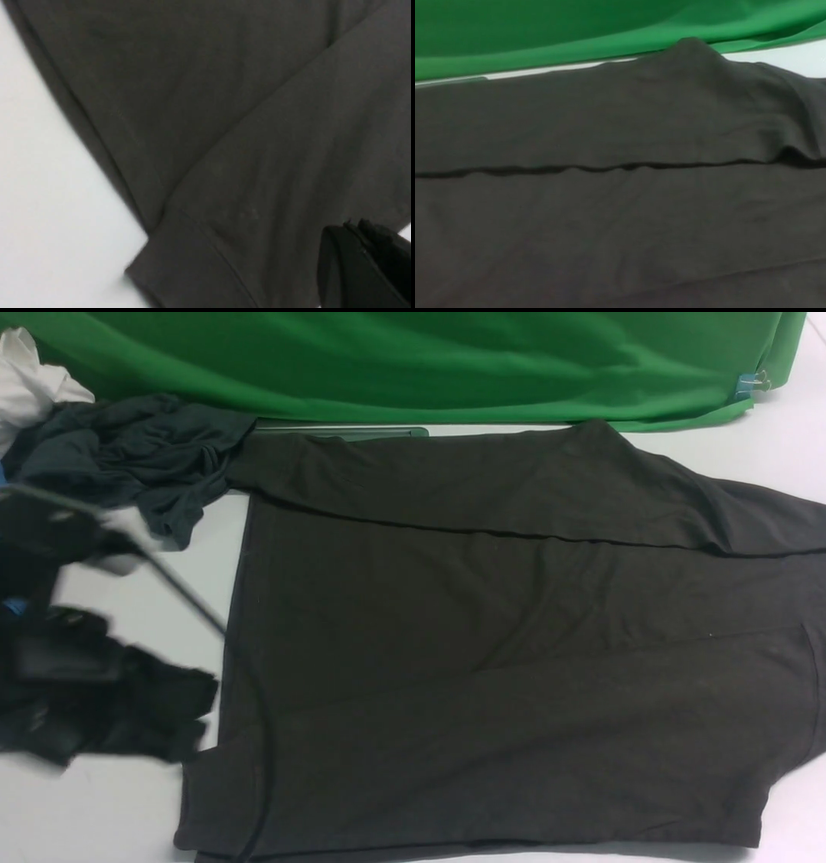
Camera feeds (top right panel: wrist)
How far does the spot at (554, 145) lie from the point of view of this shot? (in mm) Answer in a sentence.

The spot at (554, 145) appears at a camera distance of 516 mm.

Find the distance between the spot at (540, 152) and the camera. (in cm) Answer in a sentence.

The camera is separated from the spot at (540, 152) by 51.2 cm.

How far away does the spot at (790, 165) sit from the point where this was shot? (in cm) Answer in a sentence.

Looking through the camera, the spot at (790, 165) is about 43.8 cm away.

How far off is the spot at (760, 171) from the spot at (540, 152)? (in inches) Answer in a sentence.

The distance of the spot at (540, 152) from the spot at (760, 171) is about 6.3 in.

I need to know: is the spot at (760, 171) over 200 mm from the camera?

Yes

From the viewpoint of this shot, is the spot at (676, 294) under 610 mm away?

Yes

